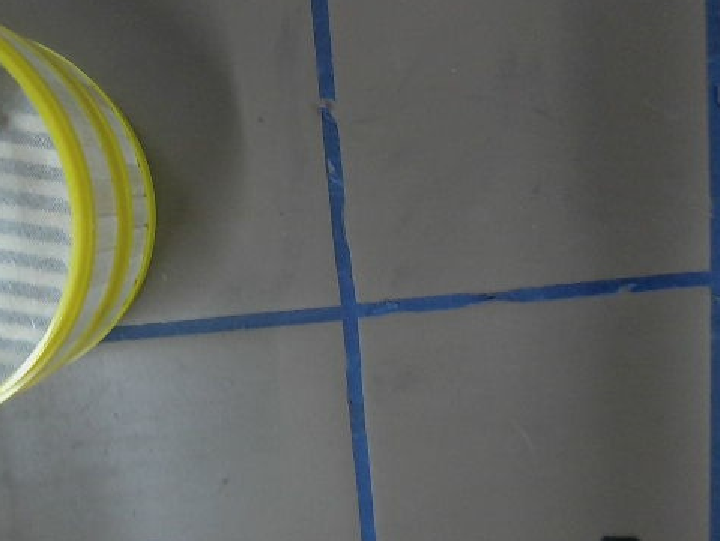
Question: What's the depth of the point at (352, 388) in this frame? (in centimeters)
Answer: 45.6 centimeters

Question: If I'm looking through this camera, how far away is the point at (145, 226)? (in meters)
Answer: 0.416 meters

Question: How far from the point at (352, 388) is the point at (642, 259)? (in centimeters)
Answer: 20.0 centimeters

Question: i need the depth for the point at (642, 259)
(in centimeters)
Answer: 44.4 centimeters

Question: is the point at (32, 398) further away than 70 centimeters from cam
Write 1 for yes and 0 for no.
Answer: 0

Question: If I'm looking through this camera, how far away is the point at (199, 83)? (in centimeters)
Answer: 43.4 centimeters

